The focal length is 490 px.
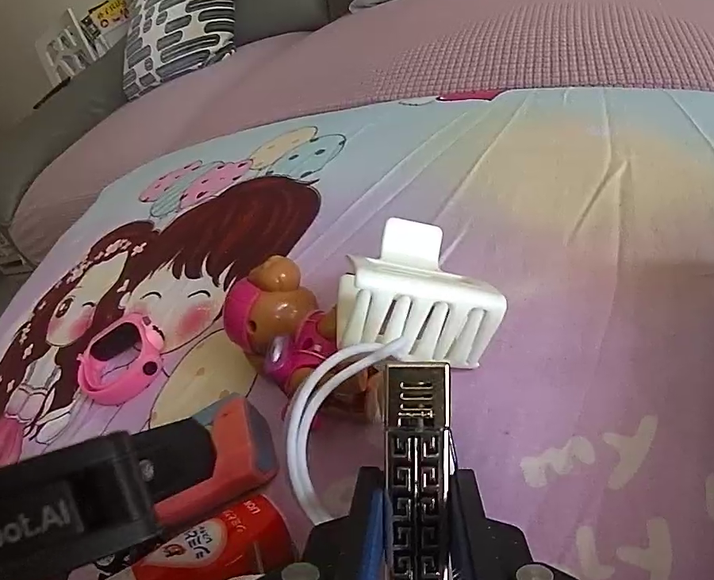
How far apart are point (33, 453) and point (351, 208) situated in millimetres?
238

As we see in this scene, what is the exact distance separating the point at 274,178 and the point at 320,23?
0.819m

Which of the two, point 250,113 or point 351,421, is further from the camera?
point 250,113

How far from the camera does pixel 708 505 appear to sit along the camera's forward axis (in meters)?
0.099

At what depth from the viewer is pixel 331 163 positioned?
31.1 cm

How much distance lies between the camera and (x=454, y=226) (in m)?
0.220

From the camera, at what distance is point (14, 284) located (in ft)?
7.881

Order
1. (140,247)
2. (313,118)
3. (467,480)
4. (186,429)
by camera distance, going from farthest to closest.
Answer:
(313,118), (140,247), (186,429), (467,480)

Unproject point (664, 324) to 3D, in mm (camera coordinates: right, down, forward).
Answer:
(105, 9, 144)

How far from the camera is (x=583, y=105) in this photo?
0.262 m

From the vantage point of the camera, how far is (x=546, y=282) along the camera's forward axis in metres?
0.178

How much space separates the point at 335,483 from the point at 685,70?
37.2 cm

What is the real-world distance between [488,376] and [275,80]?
0.534 meters

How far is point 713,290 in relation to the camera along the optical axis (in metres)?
0.143

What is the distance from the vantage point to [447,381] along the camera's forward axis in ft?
0.373

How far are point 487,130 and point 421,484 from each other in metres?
0.227

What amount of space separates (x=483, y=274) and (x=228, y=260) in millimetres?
150

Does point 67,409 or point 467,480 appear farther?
point 67,409

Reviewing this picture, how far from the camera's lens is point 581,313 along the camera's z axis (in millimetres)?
162

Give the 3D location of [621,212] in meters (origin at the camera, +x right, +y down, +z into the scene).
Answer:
(0.112, -0.037, 0.186)

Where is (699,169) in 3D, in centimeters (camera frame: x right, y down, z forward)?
(15.8, -6.3, 18.5)

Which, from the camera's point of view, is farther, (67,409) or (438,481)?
(67,409)

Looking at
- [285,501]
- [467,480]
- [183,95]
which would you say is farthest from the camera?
[183,95]
